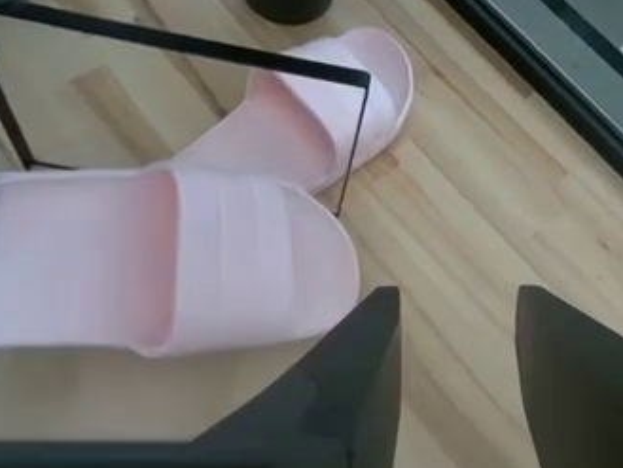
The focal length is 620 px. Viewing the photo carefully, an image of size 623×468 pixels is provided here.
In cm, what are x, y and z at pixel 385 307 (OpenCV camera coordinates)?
(1.2, 1.1, 9.6)

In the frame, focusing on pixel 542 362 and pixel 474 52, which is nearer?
pixel 542 362

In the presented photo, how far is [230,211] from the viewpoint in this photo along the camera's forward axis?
0.358m

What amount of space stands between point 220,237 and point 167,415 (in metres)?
0.107

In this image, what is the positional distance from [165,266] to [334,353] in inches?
10.91

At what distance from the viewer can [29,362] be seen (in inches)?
15.01

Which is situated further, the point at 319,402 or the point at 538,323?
the point at 538,323

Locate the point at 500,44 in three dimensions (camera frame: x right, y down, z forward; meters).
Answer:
(0.177, -0.177, 0.546)

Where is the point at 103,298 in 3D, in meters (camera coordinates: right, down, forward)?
(-0.104, 0.032, 0.335)

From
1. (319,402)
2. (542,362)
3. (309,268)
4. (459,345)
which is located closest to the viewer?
(319,402)

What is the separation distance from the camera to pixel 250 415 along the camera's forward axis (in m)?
0.065

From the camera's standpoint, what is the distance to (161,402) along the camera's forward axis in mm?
373

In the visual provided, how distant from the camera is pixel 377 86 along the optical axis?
1.504 feet

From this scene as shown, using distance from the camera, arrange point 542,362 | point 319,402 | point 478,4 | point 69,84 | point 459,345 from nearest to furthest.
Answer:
point 319,402
point 542,362
point 459,345
point 69,84
point 478,4

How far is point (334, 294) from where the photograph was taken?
1.274 feet

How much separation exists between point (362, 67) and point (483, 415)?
0.276 metres

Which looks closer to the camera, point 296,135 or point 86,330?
point 86,330

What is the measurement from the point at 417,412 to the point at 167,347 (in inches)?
7.04

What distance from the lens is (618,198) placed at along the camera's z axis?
0.497 m

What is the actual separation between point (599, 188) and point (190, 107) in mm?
349

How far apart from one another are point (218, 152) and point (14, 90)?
0.564ft

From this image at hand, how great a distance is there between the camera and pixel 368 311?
0.308 feet

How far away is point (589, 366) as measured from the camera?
0.071 metres
